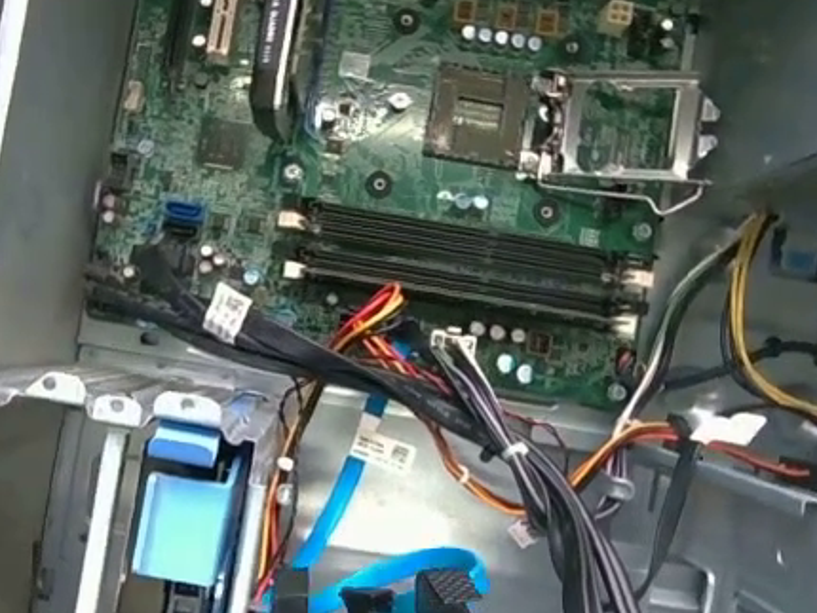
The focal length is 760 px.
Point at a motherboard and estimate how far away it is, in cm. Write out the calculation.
Pixel: (409, 59)
Edges: (136, 28), (709, 146)
Size in pixels = √((709 − 136)² + (146 − 28)²) = 585 px
Actual size ≈ 25.2 cm
Depth = focal length × actual size ÷ size in pixels = 760 × 25.2 ÷ 585 = 32.7 cm
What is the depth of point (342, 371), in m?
0.265
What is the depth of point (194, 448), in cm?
18.8
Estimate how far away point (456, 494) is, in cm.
34.7
